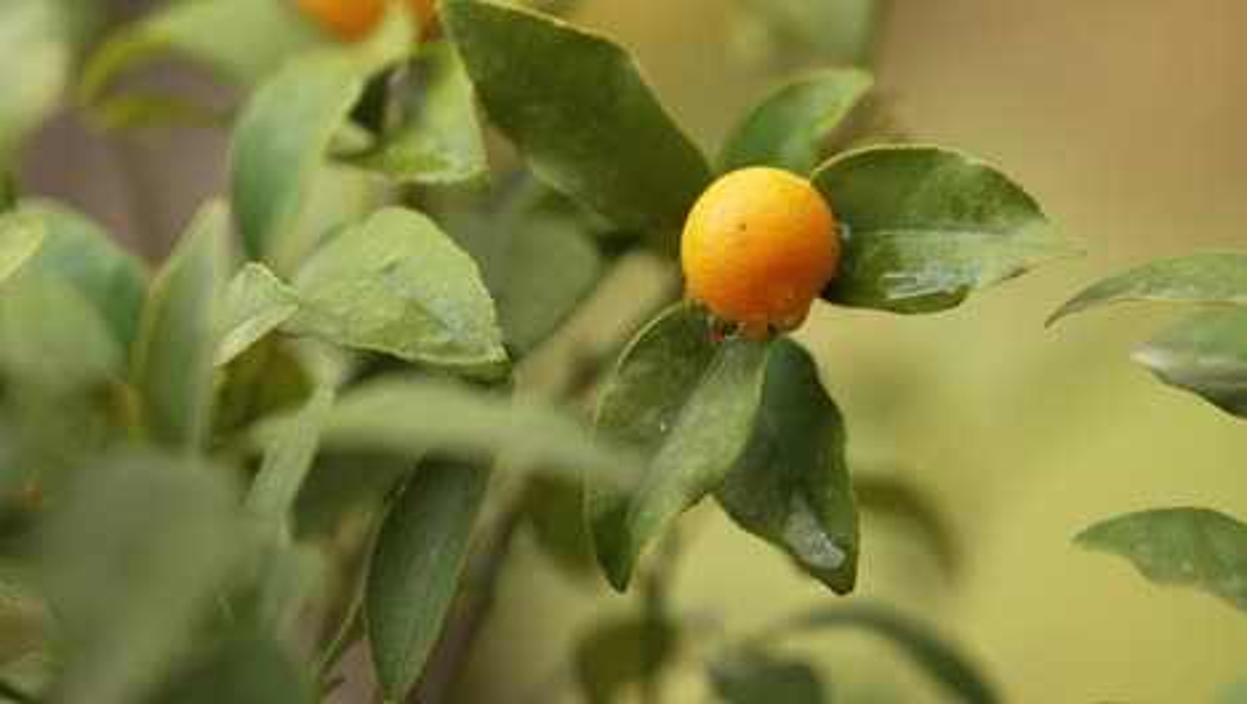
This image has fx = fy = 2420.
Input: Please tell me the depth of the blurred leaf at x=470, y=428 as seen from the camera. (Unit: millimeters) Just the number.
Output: 322
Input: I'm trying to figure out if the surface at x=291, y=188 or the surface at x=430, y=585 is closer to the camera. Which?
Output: surface at x=430, y=585
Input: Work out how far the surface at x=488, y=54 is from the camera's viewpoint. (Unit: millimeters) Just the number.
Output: 438
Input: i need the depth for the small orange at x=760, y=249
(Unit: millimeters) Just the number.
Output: 414
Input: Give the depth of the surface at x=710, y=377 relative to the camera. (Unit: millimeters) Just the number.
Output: 431
